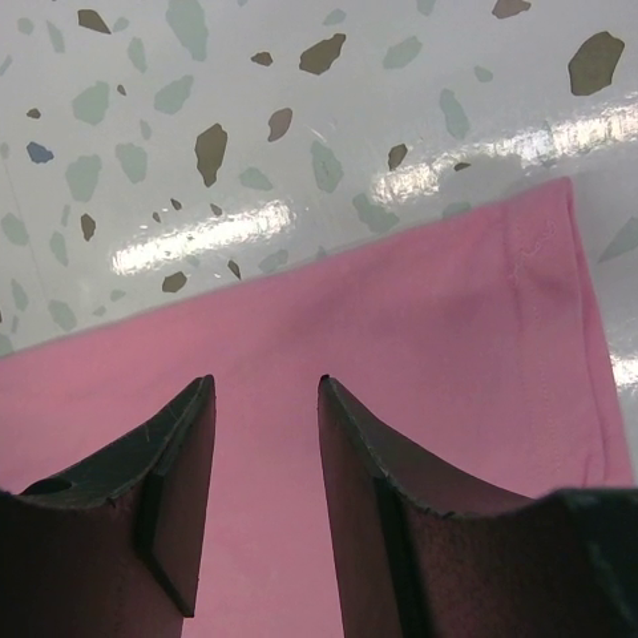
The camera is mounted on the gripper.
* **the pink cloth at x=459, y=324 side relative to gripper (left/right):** Right
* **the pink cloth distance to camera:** 0.201 m
